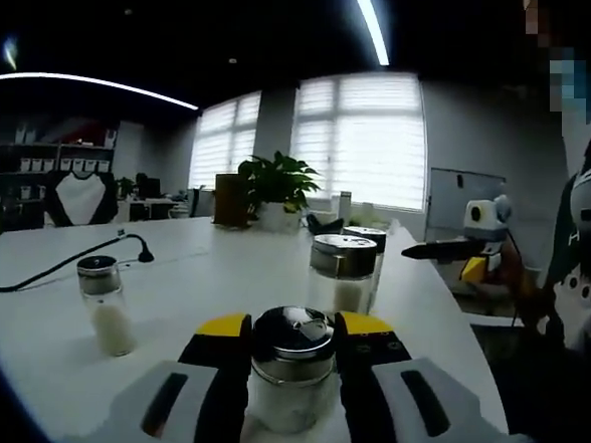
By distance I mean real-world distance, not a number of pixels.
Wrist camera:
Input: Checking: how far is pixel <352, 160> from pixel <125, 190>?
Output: 3.09 m
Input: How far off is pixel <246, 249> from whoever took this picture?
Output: 0.59 m
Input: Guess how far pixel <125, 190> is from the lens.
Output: 2.22 m
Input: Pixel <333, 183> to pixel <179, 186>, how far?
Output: 3.41 m
